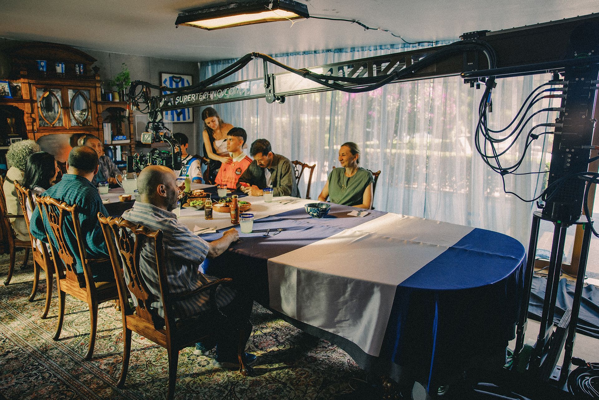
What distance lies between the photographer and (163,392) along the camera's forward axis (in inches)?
78.7

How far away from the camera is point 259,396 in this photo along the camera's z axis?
197cm

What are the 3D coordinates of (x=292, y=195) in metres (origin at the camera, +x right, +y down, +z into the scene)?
(-0.06, -0.04, 3.70)

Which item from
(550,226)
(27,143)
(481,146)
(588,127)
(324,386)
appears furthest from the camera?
(550,226)

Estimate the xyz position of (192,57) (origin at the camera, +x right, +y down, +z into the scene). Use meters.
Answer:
(-1.64, -2.18, 5.86)

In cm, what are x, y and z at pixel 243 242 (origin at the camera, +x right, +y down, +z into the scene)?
(-32, 24, 214)

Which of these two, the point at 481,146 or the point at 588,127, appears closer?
the point at 588,127

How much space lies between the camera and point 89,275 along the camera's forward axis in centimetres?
223

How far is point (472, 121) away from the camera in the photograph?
399 centimetres

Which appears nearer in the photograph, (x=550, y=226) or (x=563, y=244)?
(x=563, y=244)

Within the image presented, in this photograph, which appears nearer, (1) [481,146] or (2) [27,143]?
(2) [27,143]

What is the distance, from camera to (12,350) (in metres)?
2.39

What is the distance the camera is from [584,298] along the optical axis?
308cm

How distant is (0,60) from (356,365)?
199 inches

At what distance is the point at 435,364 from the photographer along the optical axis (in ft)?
4.94

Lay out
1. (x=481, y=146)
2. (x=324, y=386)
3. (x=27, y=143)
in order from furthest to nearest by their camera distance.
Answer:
(x=481, y=146), (x=27, y=143), (x=324, y=386)

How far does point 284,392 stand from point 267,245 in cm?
77

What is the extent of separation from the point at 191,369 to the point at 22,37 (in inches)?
171

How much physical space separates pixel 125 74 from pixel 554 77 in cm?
511

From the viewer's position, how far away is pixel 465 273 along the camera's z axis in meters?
1.69

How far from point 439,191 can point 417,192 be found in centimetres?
25

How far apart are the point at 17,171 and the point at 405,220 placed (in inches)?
128

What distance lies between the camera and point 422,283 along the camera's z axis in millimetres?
1571
